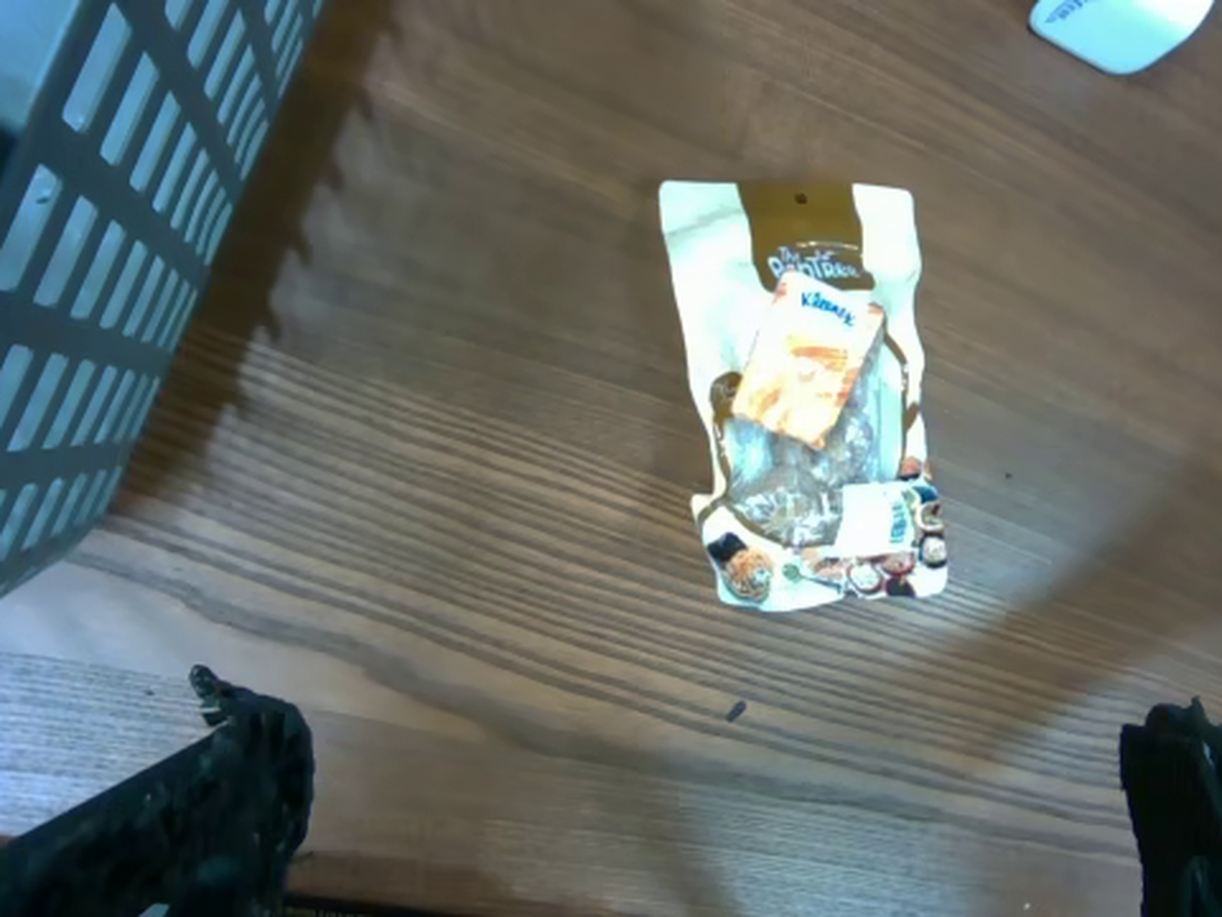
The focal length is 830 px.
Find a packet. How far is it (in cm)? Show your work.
Pixel: (790, 253)
Endpoints: (785, 185), (830, 600)
Size in pixels = √((830 - 785)² + (600 - 185)²) = 417 px
Real size ≈ 22.1 cm
Depth = focal length × real size / size in pixels = 830 × 22.1 / 417 = 44.0 cm
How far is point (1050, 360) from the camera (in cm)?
51.0
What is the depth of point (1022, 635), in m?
0.506
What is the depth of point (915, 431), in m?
0.467
